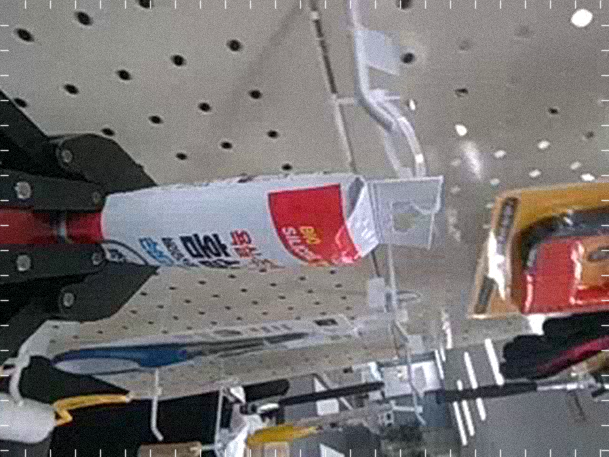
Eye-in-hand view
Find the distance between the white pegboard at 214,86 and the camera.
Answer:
Depth: 21.8 centimetres.
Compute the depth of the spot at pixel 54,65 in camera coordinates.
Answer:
Somewhere near 20.5 centimetres.
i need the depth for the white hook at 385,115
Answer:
I'd say 12.1 centimetres.
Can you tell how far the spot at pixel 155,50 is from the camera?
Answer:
Roughly 20.1 centimetres.
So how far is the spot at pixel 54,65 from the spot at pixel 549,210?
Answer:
It's about 25.3 centimetres.
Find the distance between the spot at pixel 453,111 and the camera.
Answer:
Depth: 23.8 centimetres.
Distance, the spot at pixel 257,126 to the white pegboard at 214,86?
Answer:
Looks like 3.4 centimetres.
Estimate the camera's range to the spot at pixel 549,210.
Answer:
I'd estimate 20.2 centimetres.
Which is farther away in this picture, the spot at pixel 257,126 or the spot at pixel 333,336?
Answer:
That's the spot at pixel 333,336.
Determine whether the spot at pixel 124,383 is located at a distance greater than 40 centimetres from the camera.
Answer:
yes
